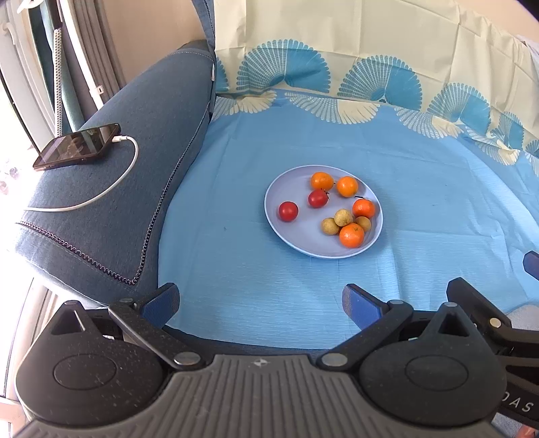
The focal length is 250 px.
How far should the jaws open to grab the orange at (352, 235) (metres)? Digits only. 0.038
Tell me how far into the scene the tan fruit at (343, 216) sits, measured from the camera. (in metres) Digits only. 0.358
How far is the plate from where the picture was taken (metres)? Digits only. 0.381
